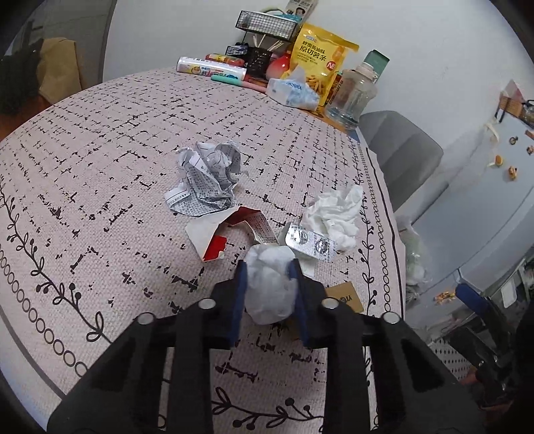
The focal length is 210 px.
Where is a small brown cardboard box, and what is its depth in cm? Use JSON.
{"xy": [345, 295], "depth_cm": 12.4}
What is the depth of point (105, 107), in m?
0.23
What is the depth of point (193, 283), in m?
0.13
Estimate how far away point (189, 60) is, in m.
0.42
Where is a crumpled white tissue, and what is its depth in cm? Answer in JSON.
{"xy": [270, 286], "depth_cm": 11.0}
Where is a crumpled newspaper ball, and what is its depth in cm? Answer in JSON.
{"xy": [207, 180], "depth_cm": 14.1}
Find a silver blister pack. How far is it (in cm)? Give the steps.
Location: (310, 241)
Endpoints: (304, 254), (315, 232)
Span in pixels = √((315 - 304)² + (254 - 232)²) = 25 px
Physical span ≈ 1.8 cm
Distance = focal length · physical span / span in pixels = 210 · 1.8 / 25 = 15.1 cm
